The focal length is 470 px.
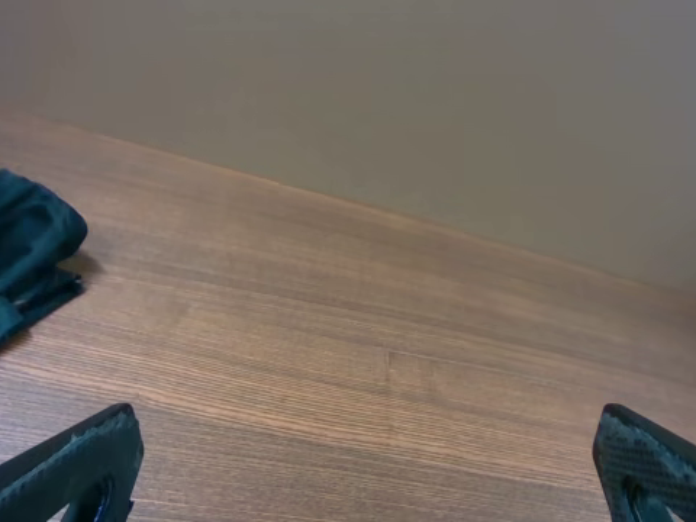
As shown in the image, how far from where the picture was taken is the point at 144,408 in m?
0.286

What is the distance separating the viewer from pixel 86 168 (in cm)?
50.9

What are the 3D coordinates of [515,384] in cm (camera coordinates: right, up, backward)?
(14.5, -10.7, -39.9)

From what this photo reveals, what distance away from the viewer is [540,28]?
0.497 meters

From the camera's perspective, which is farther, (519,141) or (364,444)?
(519,141)

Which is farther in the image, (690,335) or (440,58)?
(690,335)

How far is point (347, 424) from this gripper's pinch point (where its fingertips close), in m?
0.233

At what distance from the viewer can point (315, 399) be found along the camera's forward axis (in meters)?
0.326

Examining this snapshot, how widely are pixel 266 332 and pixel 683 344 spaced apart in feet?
1.656

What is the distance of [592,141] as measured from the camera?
0.564 m

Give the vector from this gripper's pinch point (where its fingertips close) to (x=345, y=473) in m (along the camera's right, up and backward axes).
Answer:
(-0.005, -0.095, -0.190)

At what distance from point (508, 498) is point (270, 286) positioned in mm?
250

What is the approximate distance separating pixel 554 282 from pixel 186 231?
445mm

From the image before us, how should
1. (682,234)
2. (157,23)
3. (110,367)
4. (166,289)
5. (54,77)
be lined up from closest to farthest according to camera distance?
(110,367)
(166,289)
(157,23)
(54,77)
(682,234)

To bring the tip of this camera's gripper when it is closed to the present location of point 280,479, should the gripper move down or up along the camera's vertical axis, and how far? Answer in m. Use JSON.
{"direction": "down", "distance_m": 0.091}

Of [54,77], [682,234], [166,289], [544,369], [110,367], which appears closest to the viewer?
[110,367]

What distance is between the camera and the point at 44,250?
335mm

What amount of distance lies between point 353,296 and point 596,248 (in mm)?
407

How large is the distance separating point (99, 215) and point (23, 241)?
112 mm

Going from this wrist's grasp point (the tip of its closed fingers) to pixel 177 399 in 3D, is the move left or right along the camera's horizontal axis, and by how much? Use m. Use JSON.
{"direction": "left", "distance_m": 0.110}

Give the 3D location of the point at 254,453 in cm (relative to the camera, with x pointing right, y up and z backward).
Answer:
(-5.5, -11.4, -28.0)

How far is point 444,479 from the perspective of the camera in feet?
0.979

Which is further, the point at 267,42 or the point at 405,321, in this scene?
the point at 267,42

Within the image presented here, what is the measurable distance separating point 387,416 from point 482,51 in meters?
0.406

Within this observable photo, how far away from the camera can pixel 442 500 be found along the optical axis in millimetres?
285

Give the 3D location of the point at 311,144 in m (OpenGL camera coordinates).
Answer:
(-0.044, 0.143, -0.582)

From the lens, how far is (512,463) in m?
0.323
